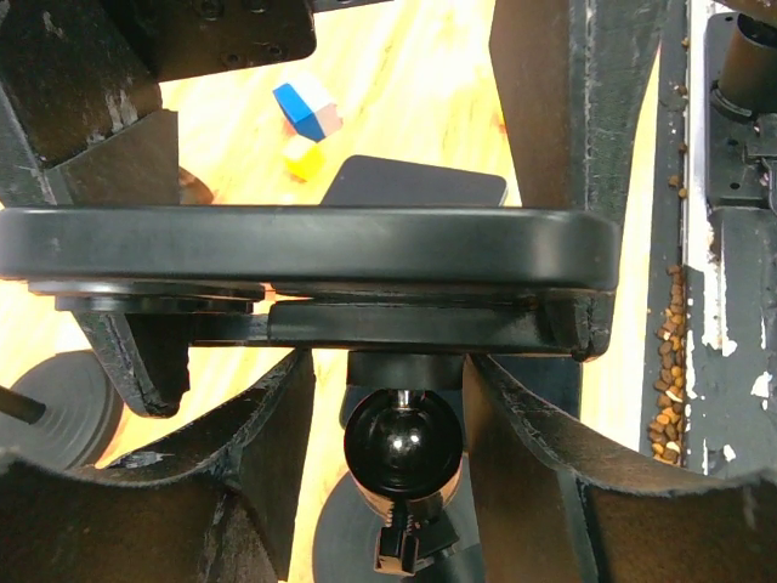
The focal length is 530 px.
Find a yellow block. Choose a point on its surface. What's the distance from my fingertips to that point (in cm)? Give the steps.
Where the fingertips would meet: at (389, 358), depth: about 14.9 cm
Yellow block: at (304, 157), depth: about 45.6 cm
Forward = object depth - fingertip depth = 45.6 - 14.9 = 30.7 cm
Right of the fingertips: about -7.7 cm
Down from the fingertips: about -13.8 cm
Distance = sqrt(forward^2 + right^2 + down^2) = sqrt(30.7^2 + (-7.7)^2 + (-13.8)^2) = 34.5 cm
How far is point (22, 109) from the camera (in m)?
0.071
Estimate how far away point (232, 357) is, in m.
0.392
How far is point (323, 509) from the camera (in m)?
0.316
